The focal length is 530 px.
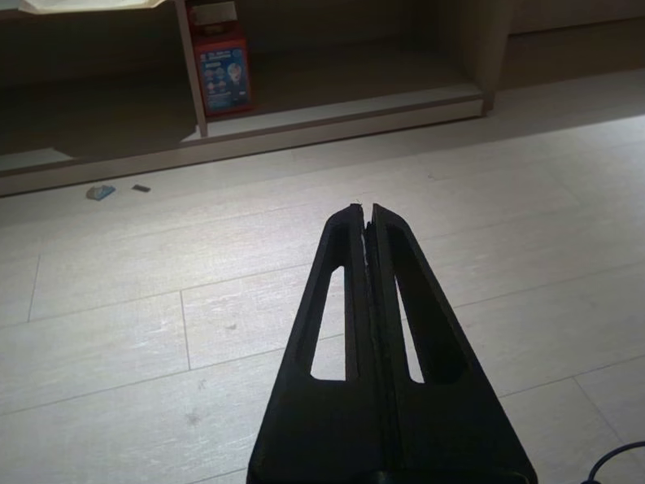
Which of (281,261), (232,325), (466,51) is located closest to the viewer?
(232,325)

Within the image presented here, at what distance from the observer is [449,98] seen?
1.473 meters

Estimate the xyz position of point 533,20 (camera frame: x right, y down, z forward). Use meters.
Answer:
(0.792, -0.828, 1.975)

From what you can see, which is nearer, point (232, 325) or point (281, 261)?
point (232, 325)

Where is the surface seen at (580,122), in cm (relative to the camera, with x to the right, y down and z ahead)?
(73.8, -34.3, 151.1)

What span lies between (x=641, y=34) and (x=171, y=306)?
6.525 feet

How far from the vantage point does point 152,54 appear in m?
1.625

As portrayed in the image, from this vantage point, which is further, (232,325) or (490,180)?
(490,180)

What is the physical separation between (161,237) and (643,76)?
159.4 cm

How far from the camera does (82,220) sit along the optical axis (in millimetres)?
1201

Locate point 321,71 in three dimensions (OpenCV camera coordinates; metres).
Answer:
(-0.001, -0.520, 1.607)

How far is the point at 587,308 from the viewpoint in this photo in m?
0.986

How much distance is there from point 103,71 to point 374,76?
0.828 m

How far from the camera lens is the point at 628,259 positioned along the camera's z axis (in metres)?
1.083

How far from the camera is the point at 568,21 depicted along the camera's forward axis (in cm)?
202.2

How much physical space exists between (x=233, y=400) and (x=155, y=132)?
0.791m

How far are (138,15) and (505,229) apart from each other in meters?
1.193

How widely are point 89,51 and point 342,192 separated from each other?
3.004 ft

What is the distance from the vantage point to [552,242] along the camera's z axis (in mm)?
1129

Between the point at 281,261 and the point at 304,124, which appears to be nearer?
the point at 281,261

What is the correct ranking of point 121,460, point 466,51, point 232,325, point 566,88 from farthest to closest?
point 566,88
point 466,51
point 232,325
point 121,460

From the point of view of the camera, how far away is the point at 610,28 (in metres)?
2.026

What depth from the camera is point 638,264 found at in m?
1.075
